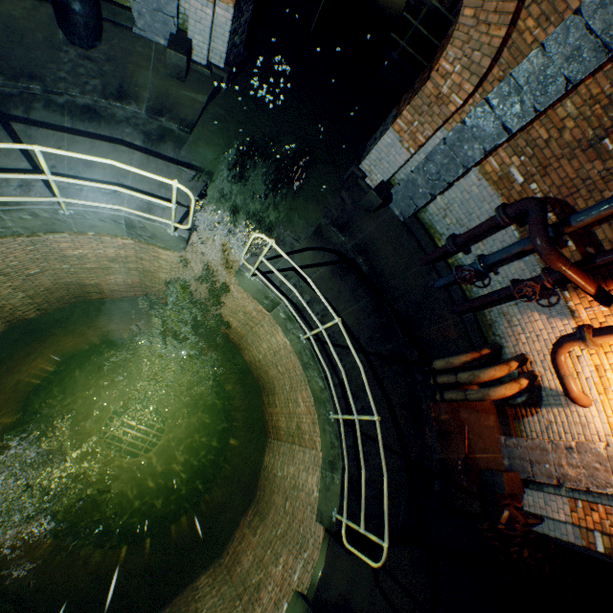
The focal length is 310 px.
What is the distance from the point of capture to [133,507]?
40.3 ft

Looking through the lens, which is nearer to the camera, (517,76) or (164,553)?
(517,76)

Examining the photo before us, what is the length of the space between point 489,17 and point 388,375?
5.47 m

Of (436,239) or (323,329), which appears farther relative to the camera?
(436,239)

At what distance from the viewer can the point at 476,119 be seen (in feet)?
15.4

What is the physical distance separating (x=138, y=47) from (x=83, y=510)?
14.8 m

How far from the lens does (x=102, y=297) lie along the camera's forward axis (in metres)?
8.55

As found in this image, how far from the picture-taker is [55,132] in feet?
15.3

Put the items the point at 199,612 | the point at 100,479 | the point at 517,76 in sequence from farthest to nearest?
the point at 100,479 > the point at 199,612 > the point at 517,76

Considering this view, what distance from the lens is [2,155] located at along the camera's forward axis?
14.1 ft

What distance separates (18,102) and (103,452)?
12523 millimetres

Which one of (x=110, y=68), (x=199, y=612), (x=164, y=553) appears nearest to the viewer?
(x=110, y=68)

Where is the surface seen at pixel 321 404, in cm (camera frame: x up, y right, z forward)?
(-178, 27, 556)

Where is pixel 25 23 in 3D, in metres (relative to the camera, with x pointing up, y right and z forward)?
(4.31, -4.28, 4.67)

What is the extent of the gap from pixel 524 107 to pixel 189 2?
545cm

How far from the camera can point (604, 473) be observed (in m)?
4.47

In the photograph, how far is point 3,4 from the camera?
452 centimetres

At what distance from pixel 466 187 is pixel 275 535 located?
320 inches

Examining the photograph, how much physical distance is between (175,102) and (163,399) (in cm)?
1240

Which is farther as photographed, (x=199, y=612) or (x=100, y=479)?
(x=100, y=479)

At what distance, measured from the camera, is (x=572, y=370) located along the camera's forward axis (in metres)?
5.04

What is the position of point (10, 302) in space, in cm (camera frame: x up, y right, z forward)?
(10, -655, 677)

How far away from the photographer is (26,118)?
456cm
